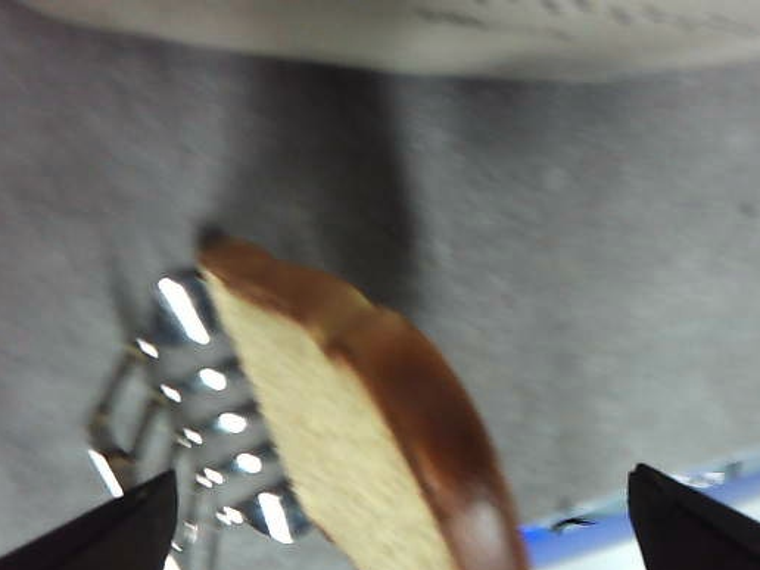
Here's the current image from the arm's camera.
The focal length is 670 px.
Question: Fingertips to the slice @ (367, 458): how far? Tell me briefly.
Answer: The slice @ (367, 458) is located 0.037 metres from the end effector's fingertips.

